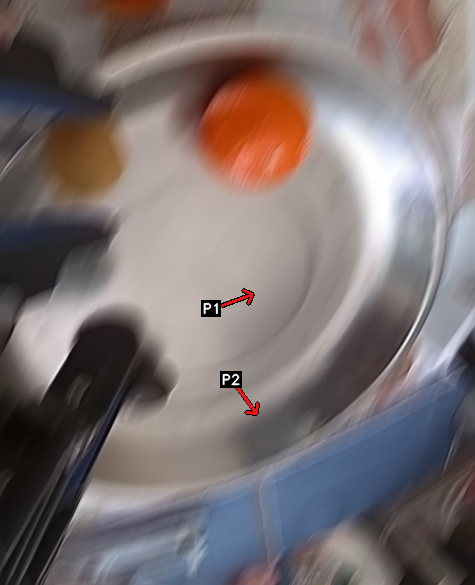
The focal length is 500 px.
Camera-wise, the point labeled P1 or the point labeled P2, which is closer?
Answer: the point labeled P1
